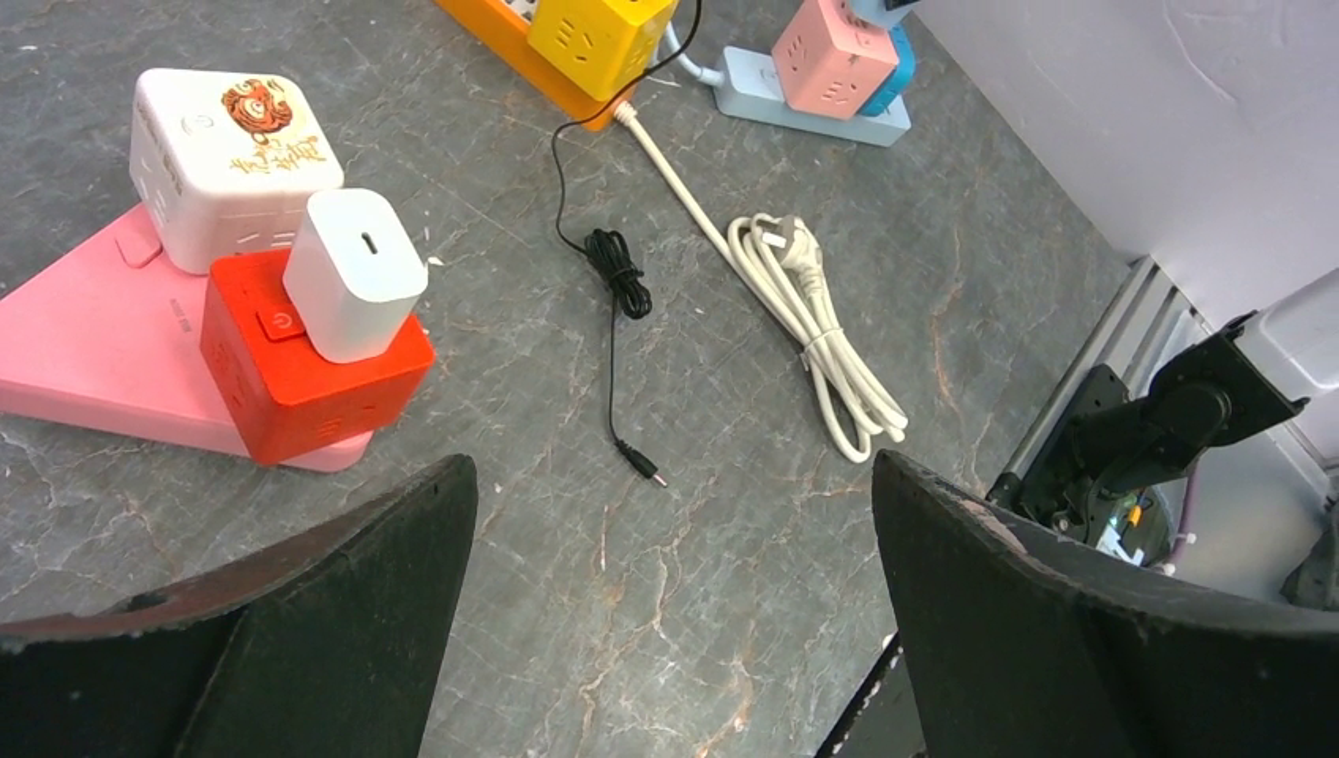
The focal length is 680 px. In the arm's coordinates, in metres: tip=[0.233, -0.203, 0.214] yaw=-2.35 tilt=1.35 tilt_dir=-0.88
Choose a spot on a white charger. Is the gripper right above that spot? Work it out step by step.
White charger: pixel (356, 275)
Where the gripper would land: (502, 595)
Error right in the image ≈ -0.077 m
Error up in the image ≈ 0.073 m
Image right, in the arm's axes = (cos(yaw), sin(yaw)) = (cos(-2.35), sin(-2.35)) = (-0.703, -0.711)
Image up, in the arm's axes = (-sin(yaw), cos(yaw)) = (0.711, -0.703)
Move = error right · image right + error up · image up = -0.077 · (-0.703, -0.711) + 0.073 · (0.711, -0.703) = (0.106, 0.003) m
Target = tip + move = (0.233, -0.203) + (0.106, 0.003) = (0.339, -0.200) m
Distance to move = √(0.106² + 0.003²) = 0.106 m
Lined up (within 0.02 m)? 0.106 ≥ 0.02, so no
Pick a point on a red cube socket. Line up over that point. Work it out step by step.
Red cube socket: pixel (303, 401)
Where the gripper would land: (502, 595)
Error right in the image ≈ -0.087 m
Error up in the image ≈ 0.044 m
Image right, in the arm's axes = (cos(yaw), sin(yaw)) = (cos(-2.35), sin(-2.35)) = (-0.703, -0.711)
Image up, in the arm's axes = (-sin(yaw), cos(yaw)) = (0.711, -0.703)
Move = error right · image right + error up · image up = -0.087 · (-0.703, -0.711) + 0.044 · (0.711, -0.703) = (0.092, 0.031) m
Target = tip + move = (0.233, -0.203) + (0.092, 0.031) = (0.325, -0.172) m
Distance to move = √(0.092² + 0.031²) = 0.097 m
Lined up before the move (within 0.02 m)? 0.097 ≥ 0.02, so no
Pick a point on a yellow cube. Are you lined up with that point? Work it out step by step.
Yellow cube: pixel (592, 35)
Where the gripper would land: (502, 595)
Error right in the image ≈ 0.006 m
Error up in the image ≈ 0.293 m
Image right, in the arm's axes = (cos(yaw), sin(yaw)) = (cos(-2.35), sin(-2.35)) = (-0.703, -0.711)
Image up, in the arm's axes = (-sin(yaw), cos(yaw)) = (0.711, -0.703)
Move = error right · image right + error up · image up = 0.006 · (-0.703, -0.711) + 0.293 · (0.711, -0.703) = (0.204, -0.210) m
Target = tip + move = (0.233, -0.203) + (0.204, -0.210) = (0.437, -0.413) m
Distance to move = √(0.204² + (-0.210)²) = 0.293 m
Lined up (within 0.02 m)? 0.293 ≥ 0.02, so no
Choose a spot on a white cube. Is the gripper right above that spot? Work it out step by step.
White cube: pixel (234, 161)
Where the gripper would land: (502, 595)
Error right in the image ≈ -0.129 m
Error up in the image ≈ 0.132 m
Image right, in the arm's axes = (cos(yaw), sin(yaw)) = (cos(-2.35), sin(-2.35)) = (-0.703, -0.711)
Image up, in the arm's axes = (-sin(yaw), cos(yaw)) = (0.711, -0.703)
Move = error right · image right + error up · image up = -0.129 · (-0.703, -0.711) + 0.132 · (0.711, -0.703) = (0.185, -0.001) m
Target = tip + move = (0.233, -0.203) + (0.185, -0.001) = (0.418, -0.204) m
Distance to move = √(0.185² + (-0.001)²) = 0.185 m
Lined up (within 0.02 m)? 0.185 ≥ 0.02, so no
